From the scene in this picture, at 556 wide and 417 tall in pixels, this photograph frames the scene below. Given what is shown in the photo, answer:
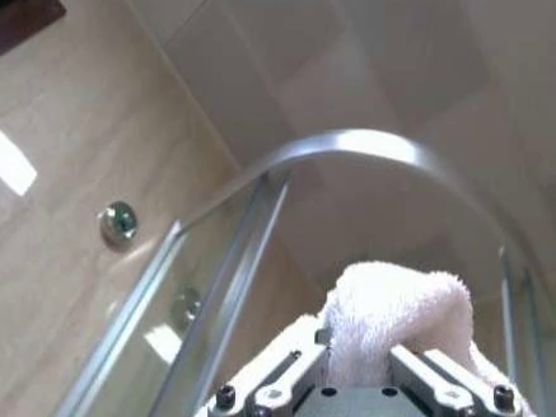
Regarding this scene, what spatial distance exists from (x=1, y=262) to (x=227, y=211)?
0.515m

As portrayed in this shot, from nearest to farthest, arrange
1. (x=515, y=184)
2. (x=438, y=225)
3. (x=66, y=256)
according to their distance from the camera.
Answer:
(x=66, y=256) < (x=515, y=184) < (x=438, y=225)

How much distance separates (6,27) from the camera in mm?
1139

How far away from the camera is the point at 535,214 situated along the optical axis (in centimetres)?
127.9

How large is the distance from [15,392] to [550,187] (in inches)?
58.72

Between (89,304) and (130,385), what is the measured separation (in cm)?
18.6

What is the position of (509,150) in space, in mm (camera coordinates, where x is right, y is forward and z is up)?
(723, 1217, 136)

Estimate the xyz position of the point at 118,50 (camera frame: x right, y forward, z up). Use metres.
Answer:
(-0.499, 1.380, 0.377)

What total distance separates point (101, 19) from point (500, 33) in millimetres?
1197

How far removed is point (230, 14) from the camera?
133.9cm

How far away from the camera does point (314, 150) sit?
987 millimetres

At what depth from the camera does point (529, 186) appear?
124.3 cm

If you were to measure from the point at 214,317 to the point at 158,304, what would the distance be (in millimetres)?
451

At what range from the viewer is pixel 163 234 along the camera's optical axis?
1.315m

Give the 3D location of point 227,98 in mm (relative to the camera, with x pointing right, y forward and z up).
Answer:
(-174, 1488, 290)

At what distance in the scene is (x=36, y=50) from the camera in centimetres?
119.0

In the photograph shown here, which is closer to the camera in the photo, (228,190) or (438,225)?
(228,190)

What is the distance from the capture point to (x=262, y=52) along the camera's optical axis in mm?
1362

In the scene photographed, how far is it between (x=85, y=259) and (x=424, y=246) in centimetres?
109.1

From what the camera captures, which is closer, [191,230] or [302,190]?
[191,230]

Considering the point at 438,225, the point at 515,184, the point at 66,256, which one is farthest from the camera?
the point at 438,225

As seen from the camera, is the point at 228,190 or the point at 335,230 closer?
the point at 228,190

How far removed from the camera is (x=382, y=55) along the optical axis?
122.7 cm
